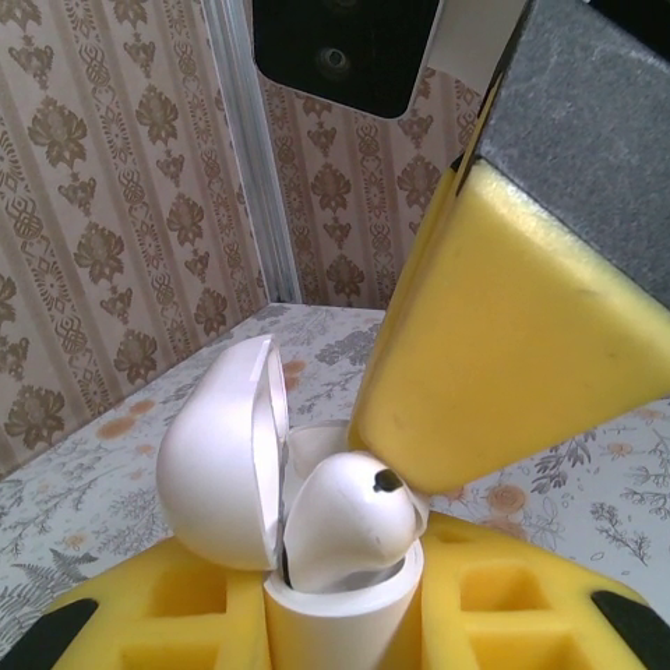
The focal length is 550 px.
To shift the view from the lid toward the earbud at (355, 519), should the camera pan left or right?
right
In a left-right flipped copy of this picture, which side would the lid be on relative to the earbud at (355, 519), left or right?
right
